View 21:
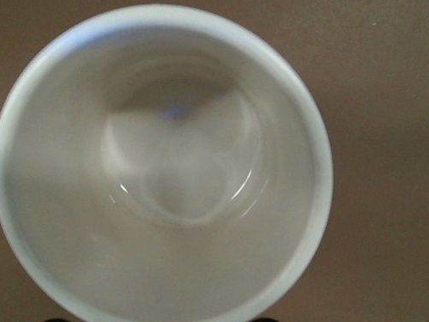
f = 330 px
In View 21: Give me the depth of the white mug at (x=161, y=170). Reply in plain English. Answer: Seen from the camera, the white mug at (x=161, y=170) lies at a depth of 18.2 cm.
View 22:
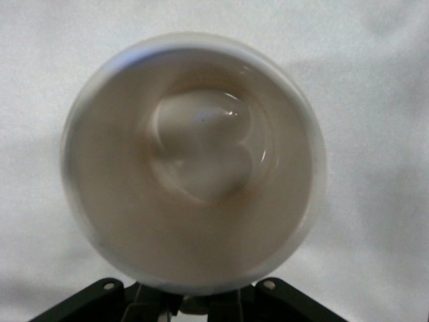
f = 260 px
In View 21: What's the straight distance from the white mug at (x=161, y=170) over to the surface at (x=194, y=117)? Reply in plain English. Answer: A string stretched from the white mug at (x=161, y=170) to the surface at (x=194, y=117) would measure 3.4 cm.
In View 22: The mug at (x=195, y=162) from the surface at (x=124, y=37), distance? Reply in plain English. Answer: The distance of the mug at (x=195, y=162) from the surface at (x=124, y=37) is about 9.2 cm.
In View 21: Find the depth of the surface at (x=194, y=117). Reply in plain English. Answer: The z-distance from the camera to the surface at (x=194, y=117) is 17.8 cm.
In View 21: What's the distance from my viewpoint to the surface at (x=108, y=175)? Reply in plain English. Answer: The distance from the camera to the surface at (x=108, y=175) is 17.1 cm.
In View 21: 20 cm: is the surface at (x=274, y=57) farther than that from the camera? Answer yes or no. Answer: no
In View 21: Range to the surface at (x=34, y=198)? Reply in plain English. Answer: The surface at (x=34, y=198) sits 11.3 cm from the camera.
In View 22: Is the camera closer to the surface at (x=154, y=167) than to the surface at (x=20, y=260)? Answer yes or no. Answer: yes
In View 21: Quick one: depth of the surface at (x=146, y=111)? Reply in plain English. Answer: The scene depth at the surface at (x=146, y=111) is 17.7 cm.
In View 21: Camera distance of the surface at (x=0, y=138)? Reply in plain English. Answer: The camera is separated from the surface at (x=0, y=138) by 9.9 cm.
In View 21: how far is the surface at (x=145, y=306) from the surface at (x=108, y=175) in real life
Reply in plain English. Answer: The direct distance between the surface at (x=108, y=175) and the surface at (x=145, y=306) works out to 7.8 cm.
